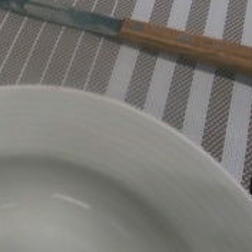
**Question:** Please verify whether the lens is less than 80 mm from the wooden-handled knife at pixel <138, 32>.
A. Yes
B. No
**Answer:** B

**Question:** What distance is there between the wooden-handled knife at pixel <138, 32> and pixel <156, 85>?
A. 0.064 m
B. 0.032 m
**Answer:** B

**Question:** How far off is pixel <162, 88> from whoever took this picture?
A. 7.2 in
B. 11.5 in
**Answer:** A

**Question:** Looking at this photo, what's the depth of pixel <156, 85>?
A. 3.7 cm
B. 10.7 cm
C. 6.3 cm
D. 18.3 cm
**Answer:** D

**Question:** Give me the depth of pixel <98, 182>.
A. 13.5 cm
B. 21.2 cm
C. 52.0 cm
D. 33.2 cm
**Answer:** A

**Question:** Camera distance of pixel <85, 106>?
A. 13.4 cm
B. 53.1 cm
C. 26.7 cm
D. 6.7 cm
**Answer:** A

